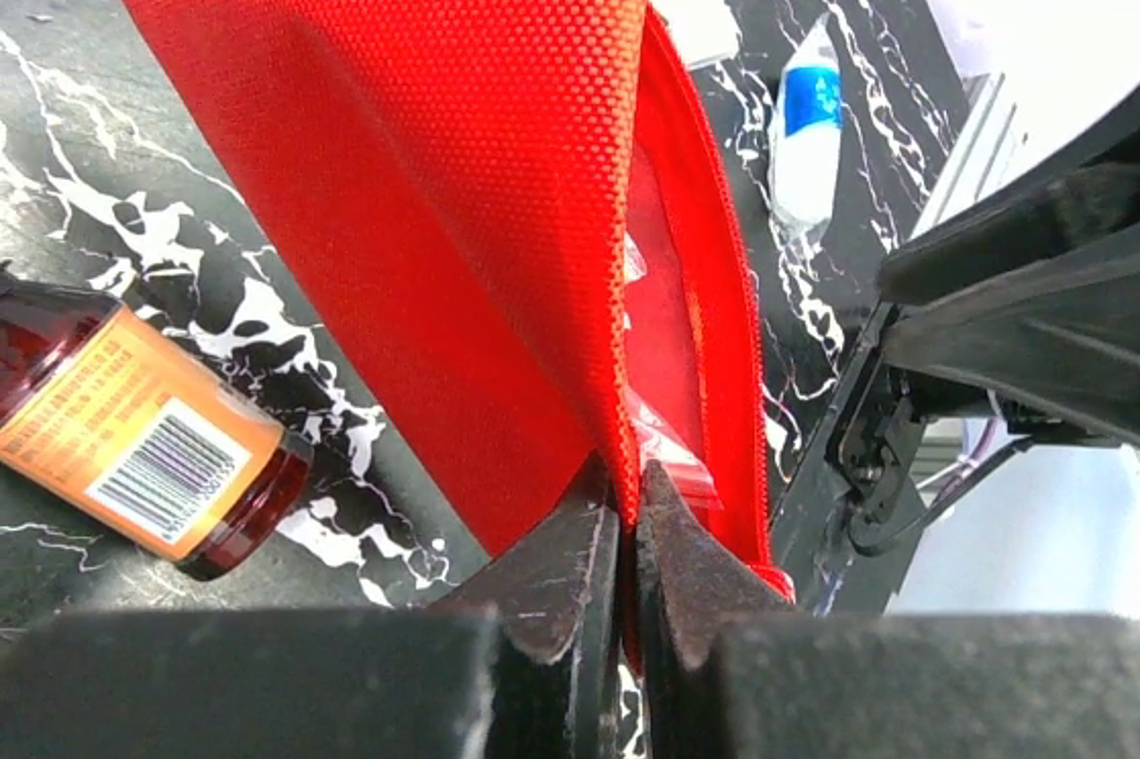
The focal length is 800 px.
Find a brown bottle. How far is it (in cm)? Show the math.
Position in the image: (115, 419)
Edge pixels: (76, 504), (172, 343)
Size in pixels = sqrt((172 - 76)^2 + (504 - 343)^2) = 187 px
Real size: about 4.1 cm
Distance = focal length * real size / size in pixels = 800 * 4.1 / 187 = 17.5 cm
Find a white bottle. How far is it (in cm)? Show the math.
Position in the image: (804, 123)
Edge pixels: (805, 39), (805, 237)
Size in pixels = 237 - 39 = 198 px
Real size: about 10.2 cm
Distance = focal length * real size / size in pixels = 800 * 10.2 / 198 = 41.2 cm
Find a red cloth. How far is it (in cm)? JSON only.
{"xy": [423, 68], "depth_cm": 9.9}
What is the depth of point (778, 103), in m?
0.416
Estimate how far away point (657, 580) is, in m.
0.087
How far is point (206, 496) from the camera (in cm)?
18.7
